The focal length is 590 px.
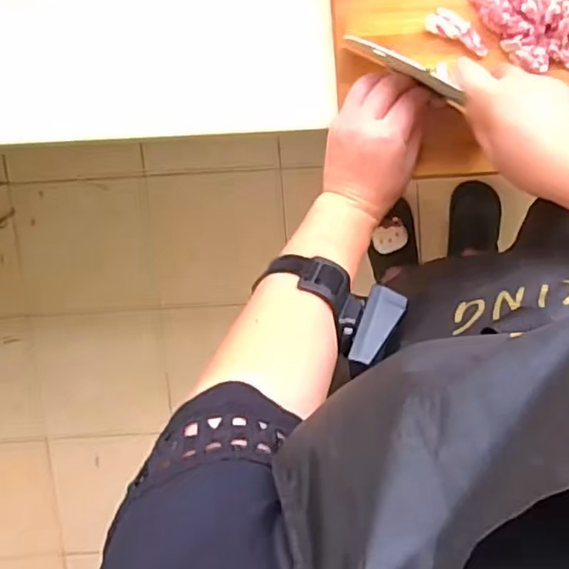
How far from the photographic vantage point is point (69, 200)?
4.655 feet

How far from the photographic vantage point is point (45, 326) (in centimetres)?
147.4

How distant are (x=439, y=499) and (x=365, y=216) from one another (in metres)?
0.301

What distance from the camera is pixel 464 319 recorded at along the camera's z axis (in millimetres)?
397

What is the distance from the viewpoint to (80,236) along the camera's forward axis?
4.706 ft

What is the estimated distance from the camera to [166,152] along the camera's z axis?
1.369m

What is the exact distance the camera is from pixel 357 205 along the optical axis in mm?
473

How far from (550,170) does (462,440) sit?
0.239 meters

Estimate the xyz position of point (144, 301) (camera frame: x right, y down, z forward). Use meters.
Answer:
(-0.308, 0.034, 1.455)

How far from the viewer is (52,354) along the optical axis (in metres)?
1.485

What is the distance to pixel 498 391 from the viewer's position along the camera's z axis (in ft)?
0.715

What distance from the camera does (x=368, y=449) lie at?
23.9 cm

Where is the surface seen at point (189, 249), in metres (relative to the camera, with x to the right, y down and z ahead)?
(-0.201, -0.085, 1.412)

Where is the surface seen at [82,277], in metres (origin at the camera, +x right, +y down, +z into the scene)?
(-0.445, -0.021, 1.457)
